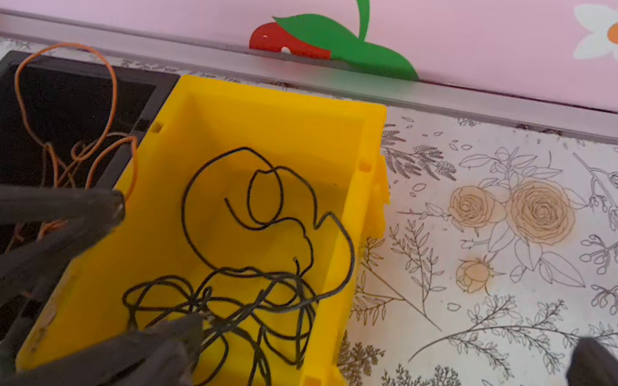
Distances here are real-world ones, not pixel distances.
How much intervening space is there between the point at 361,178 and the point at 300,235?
0.09 meters

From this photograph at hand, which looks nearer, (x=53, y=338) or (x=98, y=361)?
(x=98, y=361)

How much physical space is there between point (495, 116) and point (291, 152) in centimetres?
14.7

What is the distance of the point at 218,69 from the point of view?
0.38m

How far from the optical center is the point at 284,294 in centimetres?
28.1

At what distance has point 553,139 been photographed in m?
0.29

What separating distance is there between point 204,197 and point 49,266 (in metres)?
0.10

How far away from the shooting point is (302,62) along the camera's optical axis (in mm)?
381

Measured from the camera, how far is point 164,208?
264 millimetres

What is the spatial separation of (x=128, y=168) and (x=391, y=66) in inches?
8.04

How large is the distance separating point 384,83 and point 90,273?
8.98 inches

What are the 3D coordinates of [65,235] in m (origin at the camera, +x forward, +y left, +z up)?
(0.197, 0.090, -0.013)

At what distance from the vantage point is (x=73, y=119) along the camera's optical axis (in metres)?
0.32

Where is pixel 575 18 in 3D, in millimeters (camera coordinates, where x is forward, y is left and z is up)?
(254, -165, 101)

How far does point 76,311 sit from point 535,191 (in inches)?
9.70

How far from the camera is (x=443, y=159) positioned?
0.30 m

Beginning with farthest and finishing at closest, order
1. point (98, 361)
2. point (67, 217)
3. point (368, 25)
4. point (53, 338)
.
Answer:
point (368, 25) > point (53, 338) > point (67, 217) > point (98, 361)

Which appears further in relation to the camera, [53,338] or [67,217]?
[53,338]

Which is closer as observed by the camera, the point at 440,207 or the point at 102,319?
the point at 102,319

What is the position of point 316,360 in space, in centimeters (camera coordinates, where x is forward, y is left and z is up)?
(18.9, -0.5, -5.7)

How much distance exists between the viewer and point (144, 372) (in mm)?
95

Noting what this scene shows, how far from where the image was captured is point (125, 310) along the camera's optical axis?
25.3 centimetres

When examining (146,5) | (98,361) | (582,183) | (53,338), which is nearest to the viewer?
(98,361)
